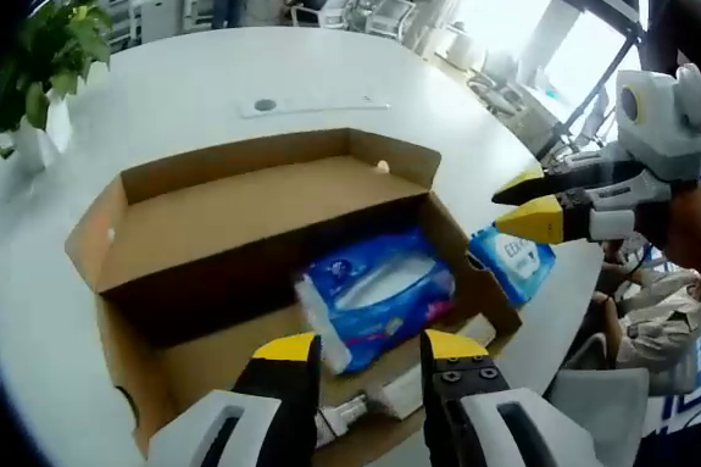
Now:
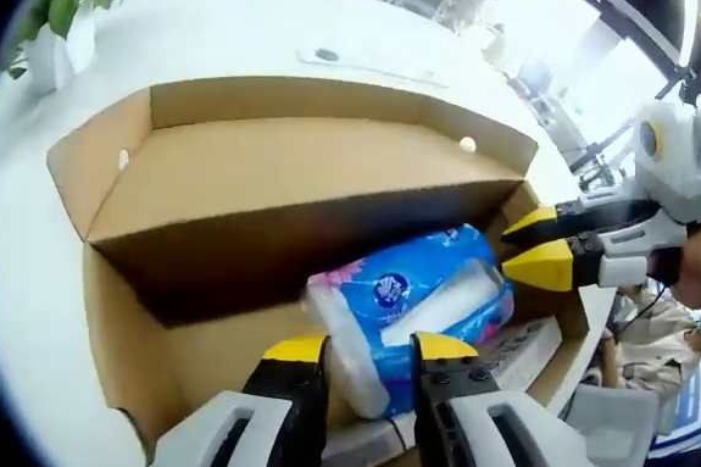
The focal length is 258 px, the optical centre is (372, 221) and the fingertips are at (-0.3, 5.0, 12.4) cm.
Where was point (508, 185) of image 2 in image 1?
[419, 197]
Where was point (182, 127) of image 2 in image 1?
[151, 199]
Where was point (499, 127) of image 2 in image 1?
[409, 147]
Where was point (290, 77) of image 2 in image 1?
[231, 143]
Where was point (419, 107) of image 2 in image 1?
[343, 141]
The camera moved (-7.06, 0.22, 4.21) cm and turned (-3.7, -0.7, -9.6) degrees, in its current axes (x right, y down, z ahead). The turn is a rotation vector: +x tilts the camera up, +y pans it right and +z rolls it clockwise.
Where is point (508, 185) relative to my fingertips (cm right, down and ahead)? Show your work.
Match in image 1: (419, 197)
Lens distortion: too large to triangulate
Estimated depth ≈ 19.0 cm
Right of the camera ≈ 11.3 cm
Down from the camera ≈ -2.9 cm
Offset = (right, down, depth) − fingertips = (11.3, -2.9, 19.0) − (-0.3, 5.0, 12.4) = (11.6, -7.9, 6.6) cm
Between the fingers? no
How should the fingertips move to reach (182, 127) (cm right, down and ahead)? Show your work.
Match in image 1: (151, 199)
Lens distortion: too large to triangulate
Estimated depth ≈ 15.7 cm
Right of the camera ≈ -15.4 cm
Down from the camera ≈ -7.6 cm
Offset = (right, down, depth) − fingertips = (-15.4, -7.6, 15.7) − (-0.3, 5.0, 12.4) = (-15.1, -12.6, 3.3) cm
Between the fingers? no
